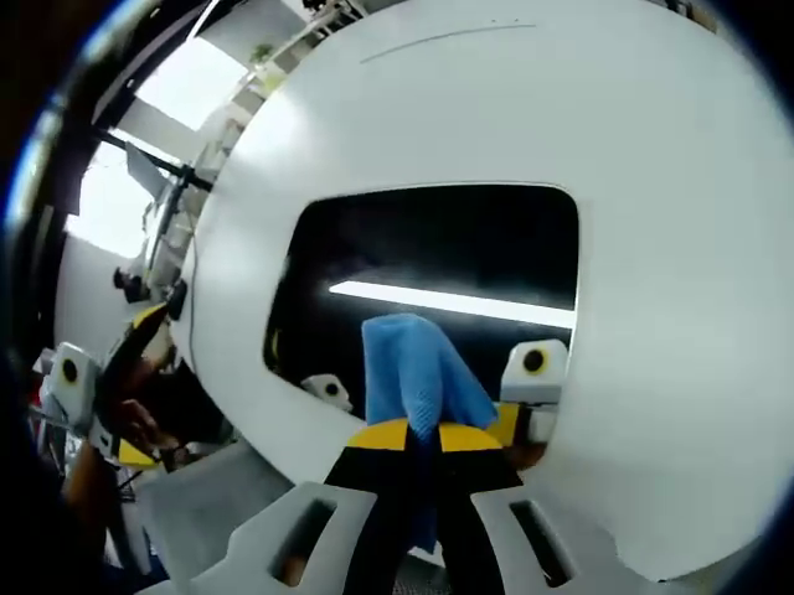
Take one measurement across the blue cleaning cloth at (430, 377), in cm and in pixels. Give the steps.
Real size ≈ 5.2 cm
Endpoints: (366, 380), (475, 375)
Size in pixels = √((475 − 366)² + (380 − 375)²) = 109 px
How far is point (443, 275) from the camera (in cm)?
14.7
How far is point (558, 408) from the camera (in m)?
0.105
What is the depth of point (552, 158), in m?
0.135
